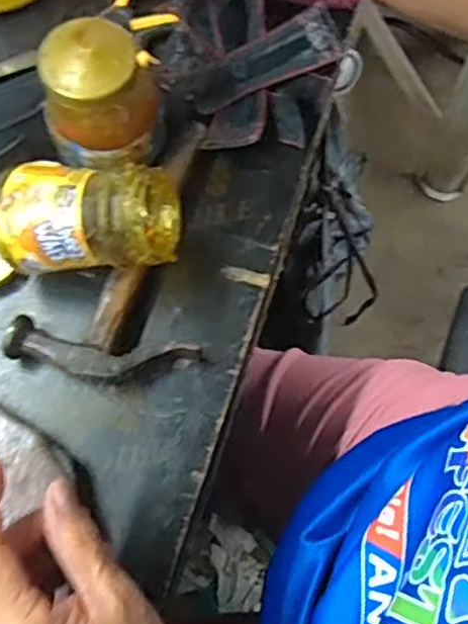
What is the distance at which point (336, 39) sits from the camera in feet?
1.480

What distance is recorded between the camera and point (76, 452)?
1.357 ft

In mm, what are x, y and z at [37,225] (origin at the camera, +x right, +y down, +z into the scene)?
(-110, -49, 384)

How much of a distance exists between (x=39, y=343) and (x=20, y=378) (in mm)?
32

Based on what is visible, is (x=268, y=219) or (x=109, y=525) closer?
(x=109, y=525)

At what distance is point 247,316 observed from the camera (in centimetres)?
43.1

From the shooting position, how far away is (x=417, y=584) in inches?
10.68

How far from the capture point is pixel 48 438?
1.334 feet

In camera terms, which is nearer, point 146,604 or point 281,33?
point 146,604

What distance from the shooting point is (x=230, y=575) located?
106.2 centimetres

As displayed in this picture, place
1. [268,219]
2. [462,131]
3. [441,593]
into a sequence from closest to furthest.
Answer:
[441,593]
[268,219]
[462,131]

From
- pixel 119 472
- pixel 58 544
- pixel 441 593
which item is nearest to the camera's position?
pixel 441 593

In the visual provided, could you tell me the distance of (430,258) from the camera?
121.5 cm

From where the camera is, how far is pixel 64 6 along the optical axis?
0.517 m

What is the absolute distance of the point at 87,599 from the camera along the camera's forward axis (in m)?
0.298

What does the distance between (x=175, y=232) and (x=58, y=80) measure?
10.6cm

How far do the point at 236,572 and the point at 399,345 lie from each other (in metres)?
0.461

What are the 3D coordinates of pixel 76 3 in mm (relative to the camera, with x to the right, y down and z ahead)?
(-118, -231, 518)

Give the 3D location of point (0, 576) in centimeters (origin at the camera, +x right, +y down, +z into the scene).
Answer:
(-9.7, 11.0, 28.0)

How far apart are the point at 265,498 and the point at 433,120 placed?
79.2cm

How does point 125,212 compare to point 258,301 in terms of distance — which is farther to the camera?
point 258,301

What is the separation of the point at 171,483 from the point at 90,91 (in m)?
0.227

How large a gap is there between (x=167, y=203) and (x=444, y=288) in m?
0.891
